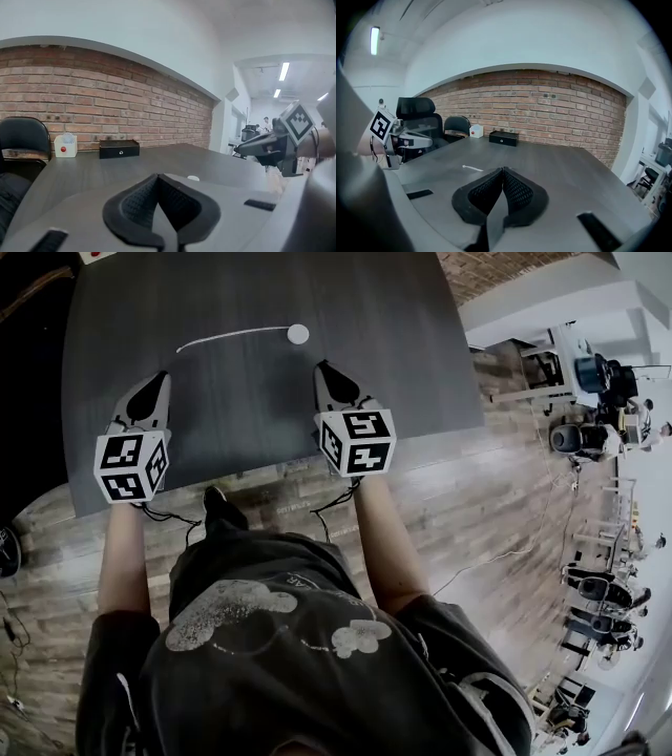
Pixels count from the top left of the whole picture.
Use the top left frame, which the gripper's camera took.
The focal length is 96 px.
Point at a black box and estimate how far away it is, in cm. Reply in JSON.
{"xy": [118, 149], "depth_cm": 54.5}
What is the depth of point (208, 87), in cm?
109.7
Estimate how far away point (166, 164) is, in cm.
52.3
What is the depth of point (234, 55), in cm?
115.7
